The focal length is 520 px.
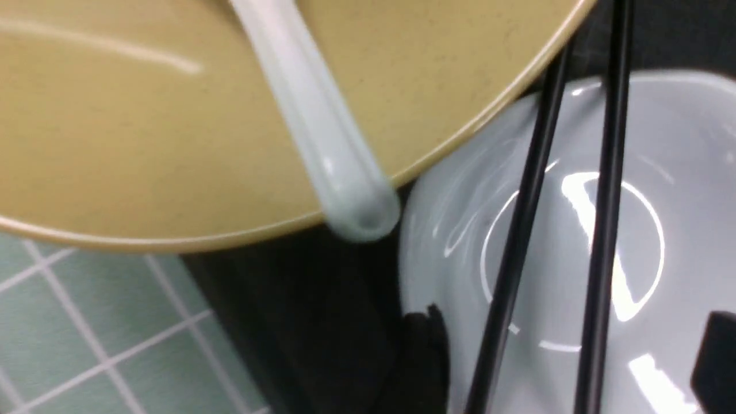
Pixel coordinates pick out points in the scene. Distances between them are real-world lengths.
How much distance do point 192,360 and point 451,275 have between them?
117 mm

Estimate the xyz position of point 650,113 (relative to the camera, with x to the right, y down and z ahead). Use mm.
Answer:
(101, -38, 194)

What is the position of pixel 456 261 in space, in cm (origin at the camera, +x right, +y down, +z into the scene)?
(3.1, 1.8, 20.6)

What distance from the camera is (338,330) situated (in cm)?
21.9

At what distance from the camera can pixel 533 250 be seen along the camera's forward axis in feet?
0.676

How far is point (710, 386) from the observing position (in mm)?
105

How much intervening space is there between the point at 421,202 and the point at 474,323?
5.4 centimetres

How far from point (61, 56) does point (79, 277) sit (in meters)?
0.108

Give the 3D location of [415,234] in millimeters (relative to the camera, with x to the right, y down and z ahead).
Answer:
(14, 7, 200)

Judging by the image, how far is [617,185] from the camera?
197mm

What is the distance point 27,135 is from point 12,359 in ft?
0.493

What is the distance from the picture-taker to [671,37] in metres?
0.192

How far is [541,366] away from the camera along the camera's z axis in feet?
0.701

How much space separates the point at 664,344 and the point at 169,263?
0.202 m

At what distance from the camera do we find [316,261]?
213 millimetres

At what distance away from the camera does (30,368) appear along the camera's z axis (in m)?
0.229

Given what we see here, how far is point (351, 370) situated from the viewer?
0.728 feet
